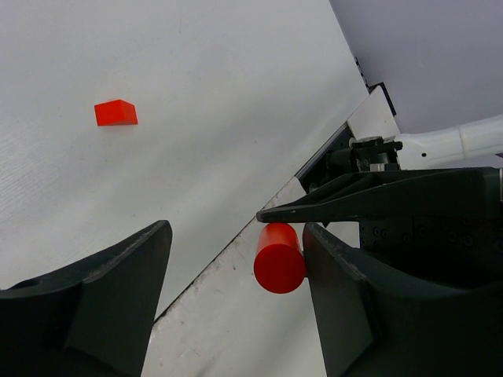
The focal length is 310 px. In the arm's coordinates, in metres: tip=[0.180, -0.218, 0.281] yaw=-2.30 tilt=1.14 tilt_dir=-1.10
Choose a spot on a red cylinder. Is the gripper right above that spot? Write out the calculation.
Red cylinder: pixel (280, 265)
Spot straight below the gripper: (103, 231)
Offset right in the picture ≈ 0.013 m
Offset up in the picture ≈ -0.017 m
Picture right, in the arm's axes = (cos(yaw), sin(yaw)) = (cos(-2.30), sin(-2.30)) = (-0.666, -0.746)
Picture up, in the arm's axes = (-sin(yaw), cos(yaw)) = (0.746, -0.666)
Move = offset right × picture right + offset up × picture up = 0.013 × (-0.666, -0.746) + (-0.017) × (0.746, -0.666) = (-0.021, 0.002) m
Target = tip + move = (0.180, -0.218) + (-0.021, 0.002) = (0.159, -0.216) m
Distance to move = √((-0.021)² + 0.002²) = 0.021 m
Lined up (within 0.02 m)? 0.021 ≥ 0.02, so no
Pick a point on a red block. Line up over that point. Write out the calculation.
Red block: pixel (118, 111)
Spot straight below the gripper: (103, 231)
Offset right in the picture ≈ 0.002 m
Offset up in the picture ≈ 0.137 m
Picture right, in the arm's axes = (cos(yaw), sin(yaw)) = (cos(-2.30), sin(-2.30)) = (-0.666, -0.746)
Picture up, in the arm's axes = (-sin(yaw), cos(yaw)) = (0.746, -0.666)
Move = offset right × picture right + offset up × picture up = 0.002 × (-0.666, -0.746) + 0.137 × (0.746, -0.666) = (0.101, -0.093) m
Target = tip + move = (0.180, -0.218) + (0.101, -0.093) = (0.281, -0.311) m
Distance to move = √(0.101² + (-0.093)²) = 0.137 m
Lined up already (within 0.02 m)? 0.137 ≥ 0.02, so no
